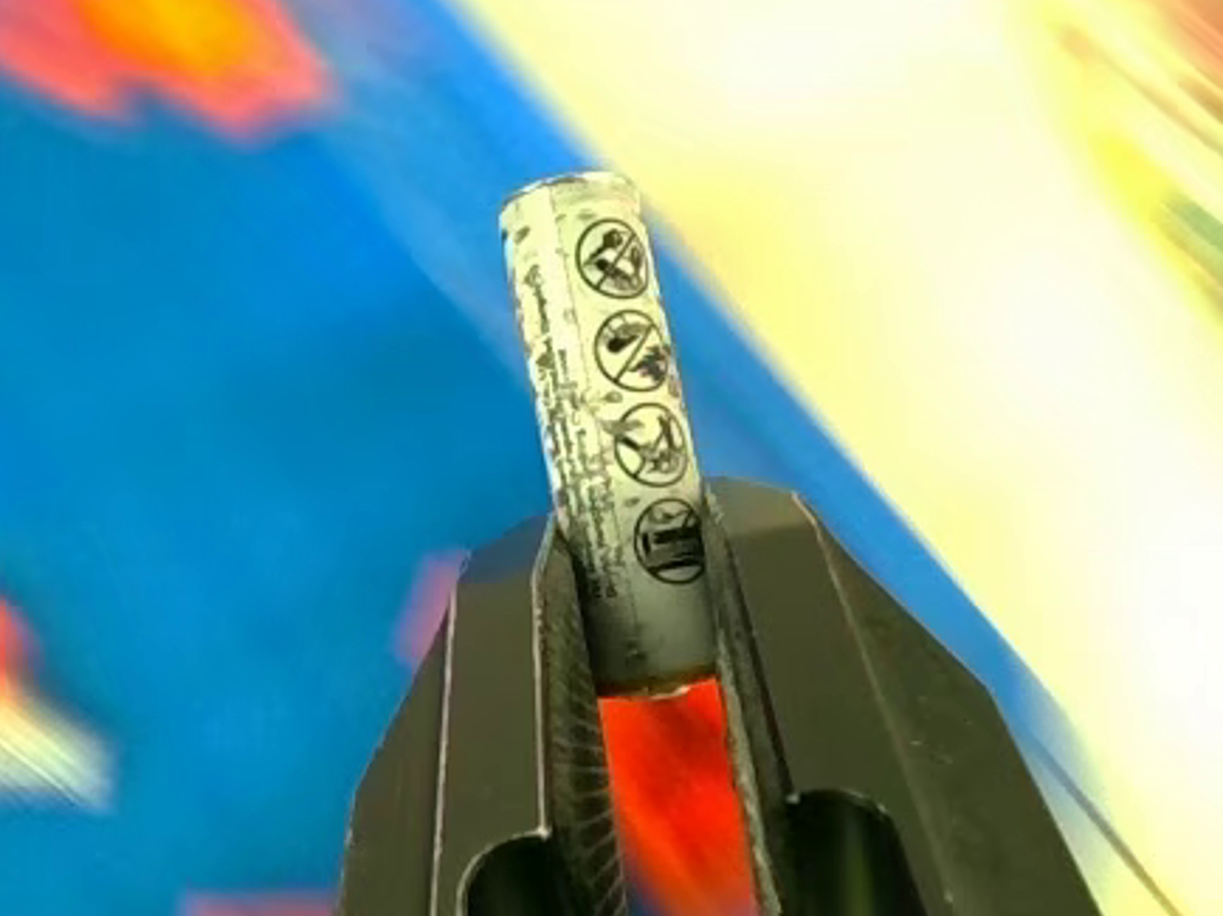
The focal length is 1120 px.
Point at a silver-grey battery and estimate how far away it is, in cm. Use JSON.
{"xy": [604, 401], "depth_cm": 10.0}
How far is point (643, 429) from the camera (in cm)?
10.0
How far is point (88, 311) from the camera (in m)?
0.228
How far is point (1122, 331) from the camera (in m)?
0.290
